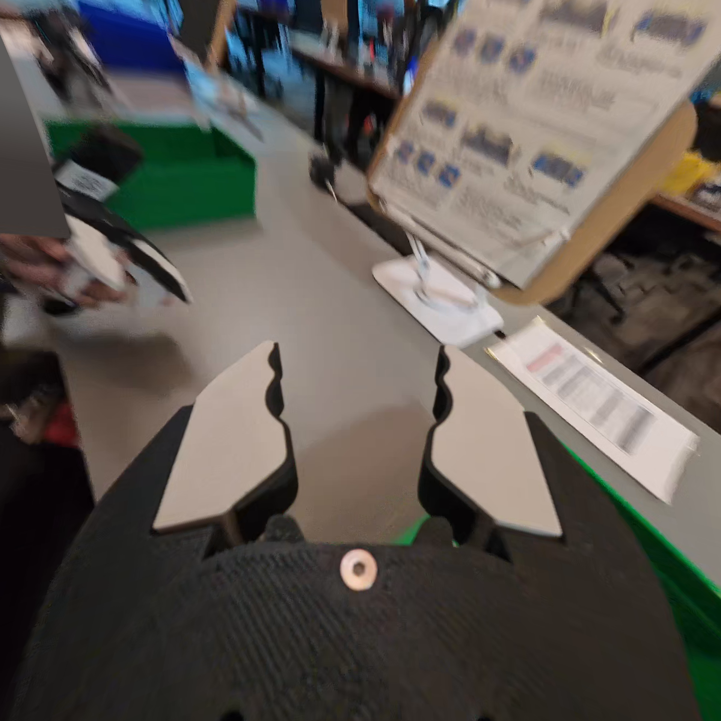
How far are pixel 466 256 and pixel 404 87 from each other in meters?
2.099

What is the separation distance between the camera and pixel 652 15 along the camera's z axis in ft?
0.956

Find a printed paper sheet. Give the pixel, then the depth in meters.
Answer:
(593, 409), 0.469 meters

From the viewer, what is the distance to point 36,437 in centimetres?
36.8

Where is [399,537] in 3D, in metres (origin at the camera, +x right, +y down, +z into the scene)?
(0.039, 0.179, 0.305)

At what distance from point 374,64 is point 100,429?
2.923 m

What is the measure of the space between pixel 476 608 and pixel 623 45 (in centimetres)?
50.2

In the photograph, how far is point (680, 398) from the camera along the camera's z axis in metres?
1.619

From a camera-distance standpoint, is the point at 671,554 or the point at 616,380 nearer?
the point at 671,554

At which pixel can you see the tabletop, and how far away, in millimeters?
(312, 273), 555 millimeters

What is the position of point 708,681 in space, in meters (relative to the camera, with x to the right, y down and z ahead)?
(0.264, 0.243, 0.229)

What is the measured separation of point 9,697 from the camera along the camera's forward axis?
242 millimetres

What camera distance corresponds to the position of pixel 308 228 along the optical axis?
0.651 metres

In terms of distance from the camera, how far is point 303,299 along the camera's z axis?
506 mm

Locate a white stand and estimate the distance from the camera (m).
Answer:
(456,306), 0.562 m

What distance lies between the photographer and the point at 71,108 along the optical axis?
803 mm

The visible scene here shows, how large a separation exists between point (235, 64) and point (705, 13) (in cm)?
521.6

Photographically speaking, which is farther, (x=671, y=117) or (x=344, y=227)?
(x=344, y=227)

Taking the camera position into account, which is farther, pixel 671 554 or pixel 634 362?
pixel 634 362

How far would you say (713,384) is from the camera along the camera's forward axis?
5.772ft
